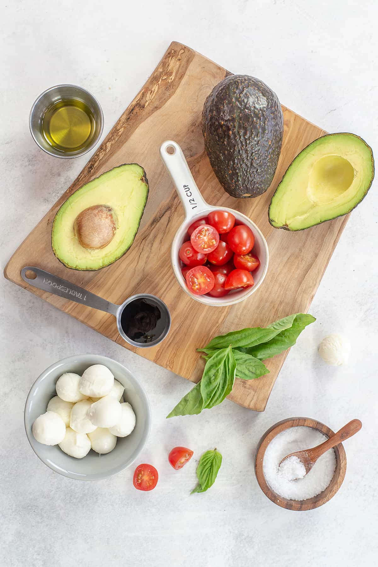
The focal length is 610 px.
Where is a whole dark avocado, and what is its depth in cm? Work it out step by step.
Pixel: (243, 134)
Opposite edges: (239, 75), (246, 196)
Size in the image = √((246 − 239)² + (196 − 75)²) = 121 px
True size ≈ 9.8 cm
Distance = focal length × true size / size in the image = 610 × 9.8 / 121 = 49.4 cm
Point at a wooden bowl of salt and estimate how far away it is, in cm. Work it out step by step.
Pixel: (284, 448)
Opposite edges: (277, 423), (319, 505)
Size in the image = √((319 − 277)² + (505 − 423)²) = 92 px
True size ≈ 8.8 cm
Distance = focal length × true size / size in the image = 610 × 8.8 / 92 = 58.3 cm
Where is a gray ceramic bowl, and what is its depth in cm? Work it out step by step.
Pixel: (93, 458)
Opposite edges: (46, 369), (126, 466)
Size in the image = √((126 − 46)² + (466 − 369)²) = 126 px
True size ≈ 10.7 cm
Distance = focal length × true size / size in the image = 610 × 10.7 / 126 = 51.8 cm
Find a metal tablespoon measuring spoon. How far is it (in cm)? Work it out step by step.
Pixel: (128, 314)
Opposite edges: (21, 270), (168, 330)
Size in the image = √((168 − 21)² + (330 − 270)²) = 159 px
True size ≈ 14.1 cm
Distance = focal length × true size / size in the image = 610 × 14.1 / 159 = 54.1 cm
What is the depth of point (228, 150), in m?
0.49
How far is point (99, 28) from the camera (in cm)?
59.5
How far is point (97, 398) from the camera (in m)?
0.52
